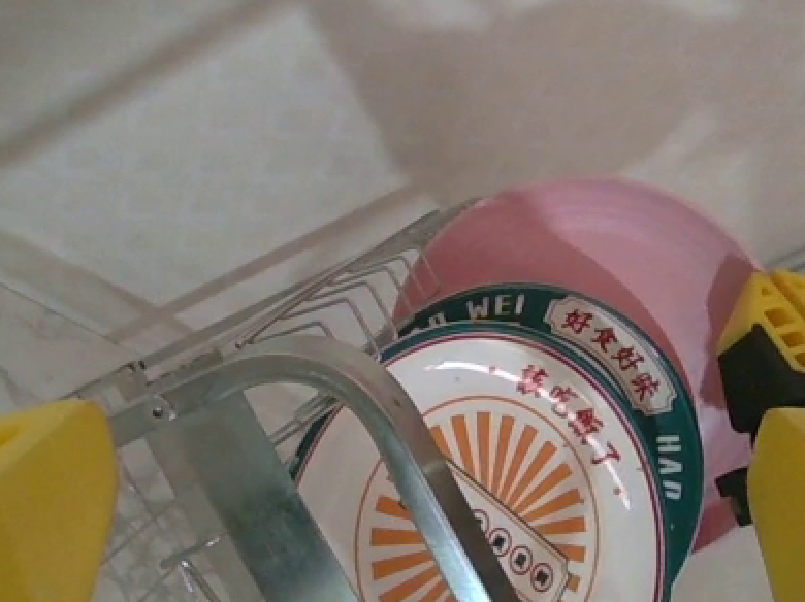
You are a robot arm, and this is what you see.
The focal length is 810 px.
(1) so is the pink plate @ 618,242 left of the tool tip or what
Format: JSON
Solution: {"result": false}
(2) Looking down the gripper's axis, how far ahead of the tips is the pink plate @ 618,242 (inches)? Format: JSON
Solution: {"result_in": 10.6}
